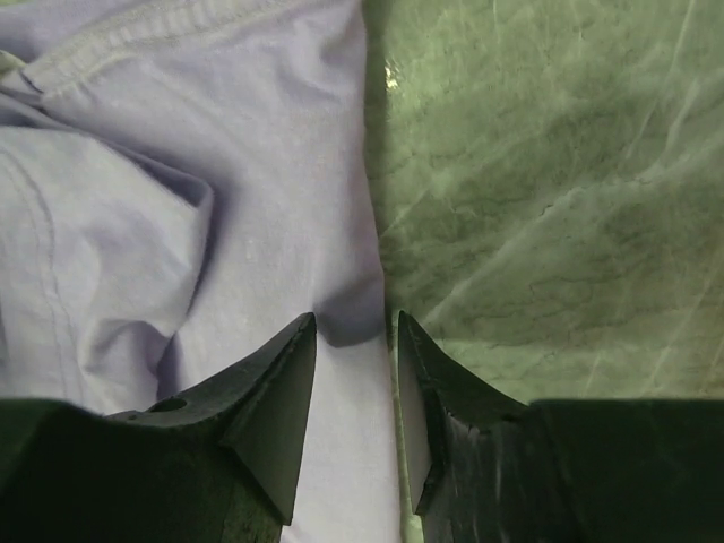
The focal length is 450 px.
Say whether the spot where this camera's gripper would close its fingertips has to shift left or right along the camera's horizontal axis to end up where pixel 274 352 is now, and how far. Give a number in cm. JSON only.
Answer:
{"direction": "left", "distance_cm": 1.8}

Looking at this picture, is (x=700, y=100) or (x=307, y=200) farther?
(x=307, y=200)

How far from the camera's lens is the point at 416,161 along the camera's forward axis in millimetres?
125

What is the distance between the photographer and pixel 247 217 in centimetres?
14.5

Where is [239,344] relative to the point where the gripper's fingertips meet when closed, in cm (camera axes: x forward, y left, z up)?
(1.9, 4.5, -1.0)

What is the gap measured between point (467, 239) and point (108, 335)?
0.438ft

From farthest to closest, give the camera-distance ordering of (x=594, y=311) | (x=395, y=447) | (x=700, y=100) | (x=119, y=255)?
(x=395, y=447)
(x=119, y=255)
(x=594, y=311)
(x=700, y=100)

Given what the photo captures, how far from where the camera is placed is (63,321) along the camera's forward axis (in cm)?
18.0

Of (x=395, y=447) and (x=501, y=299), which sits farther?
(x=395, y=447)

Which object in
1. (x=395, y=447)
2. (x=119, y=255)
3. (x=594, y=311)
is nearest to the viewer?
(x=594, y=311)

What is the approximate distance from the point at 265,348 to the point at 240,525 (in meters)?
0.043

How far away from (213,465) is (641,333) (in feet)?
0.408

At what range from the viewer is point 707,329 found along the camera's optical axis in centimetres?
12.5

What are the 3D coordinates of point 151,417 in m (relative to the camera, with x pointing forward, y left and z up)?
(0.063, 0.032, -0.021)

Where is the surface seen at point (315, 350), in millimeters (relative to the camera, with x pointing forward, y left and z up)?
(152, 19, -28)

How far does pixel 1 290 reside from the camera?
0.583ft

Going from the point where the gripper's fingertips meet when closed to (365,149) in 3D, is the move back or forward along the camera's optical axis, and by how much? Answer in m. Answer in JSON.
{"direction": "back", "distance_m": 0.022}

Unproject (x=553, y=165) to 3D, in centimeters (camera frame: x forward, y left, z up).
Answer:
(11.6, -4.8, 2.7)

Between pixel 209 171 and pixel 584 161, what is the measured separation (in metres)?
0.109

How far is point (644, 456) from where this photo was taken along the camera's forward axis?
0.031 meters

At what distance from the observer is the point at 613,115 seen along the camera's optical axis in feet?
0.352

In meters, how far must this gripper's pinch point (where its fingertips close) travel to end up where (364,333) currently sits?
0.006

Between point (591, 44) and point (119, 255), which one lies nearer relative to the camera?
point (591, 44)

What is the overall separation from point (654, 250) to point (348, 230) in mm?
85

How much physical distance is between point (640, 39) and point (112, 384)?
0.660 ft

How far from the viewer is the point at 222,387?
0.085 metres

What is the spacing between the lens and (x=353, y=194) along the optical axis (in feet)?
0.430
